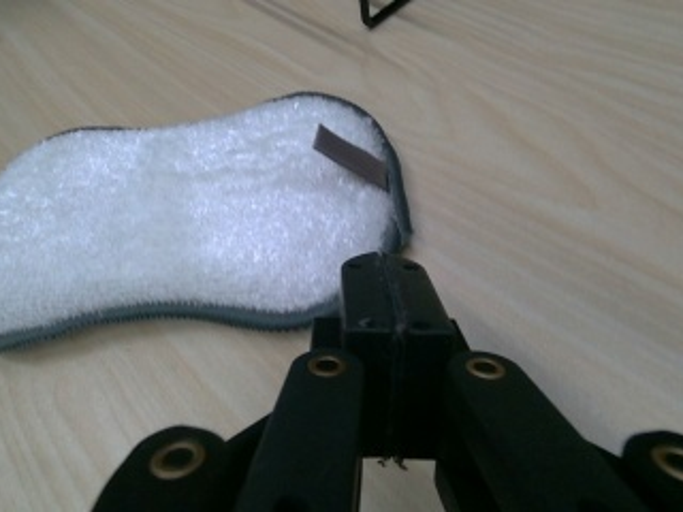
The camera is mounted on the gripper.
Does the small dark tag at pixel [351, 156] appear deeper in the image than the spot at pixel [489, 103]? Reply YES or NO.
NO.
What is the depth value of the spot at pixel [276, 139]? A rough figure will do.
170 mm.
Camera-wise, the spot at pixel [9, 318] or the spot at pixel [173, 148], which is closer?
The spot at pixel [9, 318].
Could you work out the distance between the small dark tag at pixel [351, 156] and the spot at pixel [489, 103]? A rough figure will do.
74 mm.
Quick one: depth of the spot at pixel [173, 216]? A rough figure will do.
157 mm.
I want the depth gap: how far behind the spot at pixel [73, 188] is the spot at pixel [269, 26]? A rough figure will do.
65 mm.
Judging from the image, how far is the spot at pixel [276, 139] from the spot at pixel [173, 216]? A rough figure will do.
46 mm.
